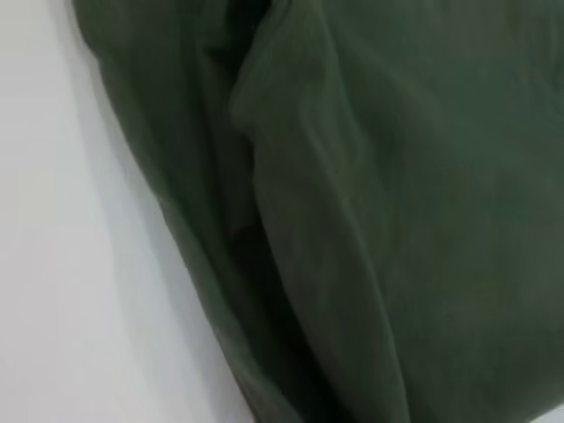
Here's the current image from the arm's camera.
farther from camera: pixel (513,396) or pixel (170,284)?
pixel (513,396)

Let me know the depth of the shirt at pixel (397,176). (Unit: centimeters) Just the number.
24.4

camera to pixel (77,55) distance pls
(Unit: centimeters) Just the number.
21.4

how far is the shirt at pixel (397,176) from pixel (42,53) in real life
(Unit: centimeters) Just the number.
15.5

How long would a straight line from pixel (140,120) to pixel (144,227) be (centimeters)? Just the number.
4.5

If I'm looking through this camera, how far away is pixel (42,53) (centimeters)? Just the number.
20.7

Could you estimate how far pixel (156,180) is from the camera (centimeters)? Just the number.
21.4

